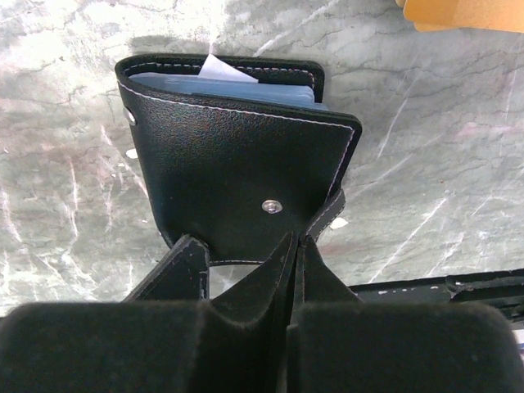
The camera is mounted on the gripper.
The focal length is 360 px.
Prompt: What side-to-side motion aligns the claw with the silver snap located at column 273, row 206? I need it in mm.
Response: 12 to the left

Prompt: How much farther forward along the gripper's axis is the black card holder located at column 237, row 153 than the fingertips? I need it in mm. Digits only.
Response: 15

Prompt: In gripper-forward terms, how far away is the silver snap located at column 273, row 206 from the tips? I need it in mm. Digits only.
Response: 16

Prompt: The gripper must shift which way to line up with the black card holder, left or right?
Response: left

